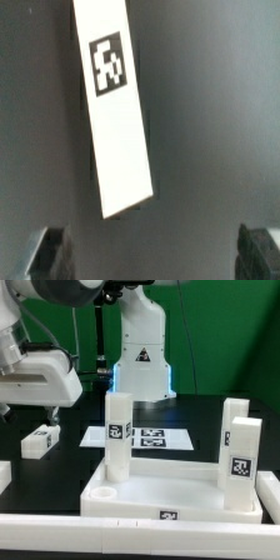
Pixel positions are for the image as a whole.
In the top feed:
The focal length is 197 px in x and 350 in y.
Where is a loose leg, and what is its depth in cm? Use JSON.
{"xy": [119, 106], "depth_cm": 12.0}
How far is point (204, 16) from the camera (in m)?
0.158
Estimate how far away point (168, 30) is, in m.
0.156
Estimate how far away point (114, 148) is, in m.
0.118
